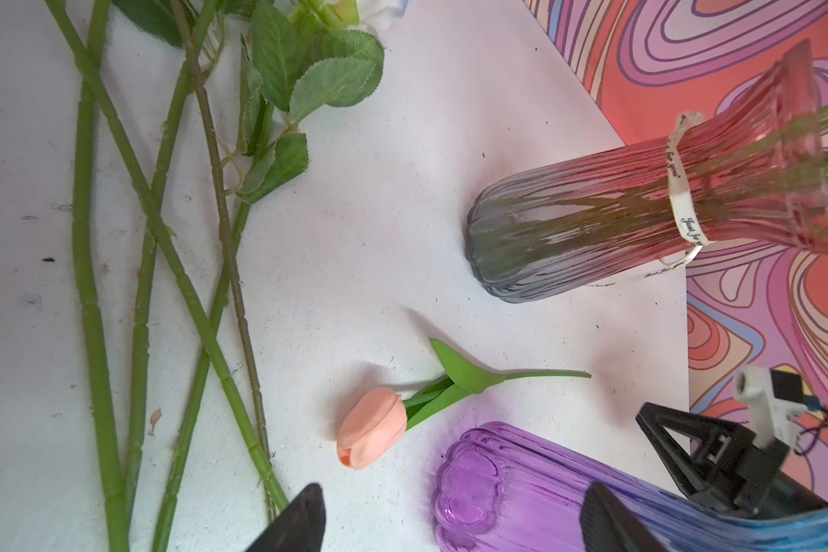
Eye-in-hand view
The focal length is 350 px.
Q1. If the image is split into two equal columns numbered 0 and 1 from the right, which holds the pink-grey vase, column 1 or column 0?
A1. column 0

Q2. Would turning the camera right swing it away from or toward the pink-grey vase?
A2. toward

